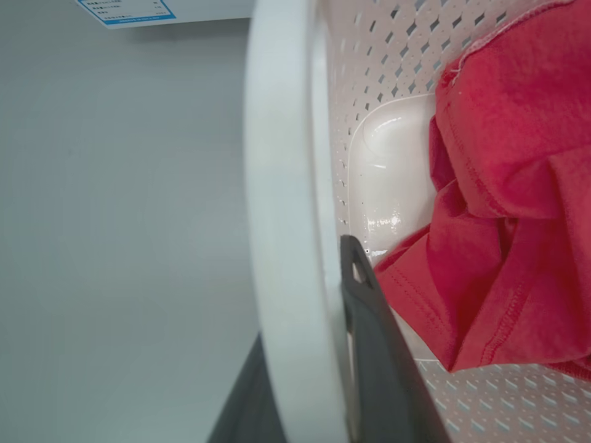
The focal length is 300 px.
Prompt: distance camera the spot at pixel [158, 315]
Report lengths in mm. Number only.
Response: 315

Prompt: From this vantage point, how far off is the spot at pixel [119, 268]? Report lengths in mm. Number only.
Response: 321

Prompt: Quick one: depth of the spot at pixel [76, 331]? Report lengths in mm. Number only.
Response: 323

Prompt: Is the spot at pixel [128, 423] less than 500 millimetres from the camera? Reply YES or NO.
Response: YES

